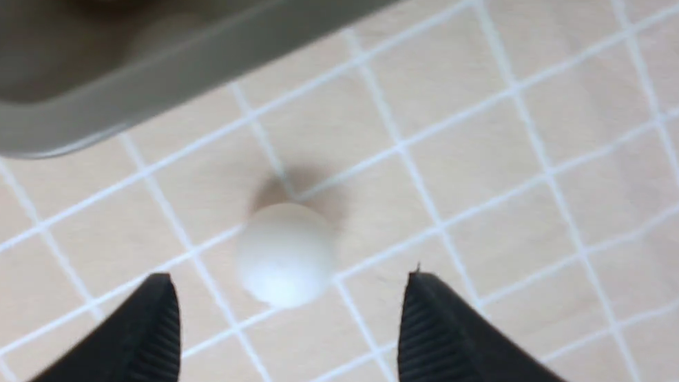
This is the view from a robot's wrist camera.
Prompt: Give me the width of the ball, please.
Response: 3.7 cm

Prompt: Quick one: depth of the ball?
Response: 21.9 cm

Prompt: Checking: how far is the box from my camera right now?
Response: 15.2 cm

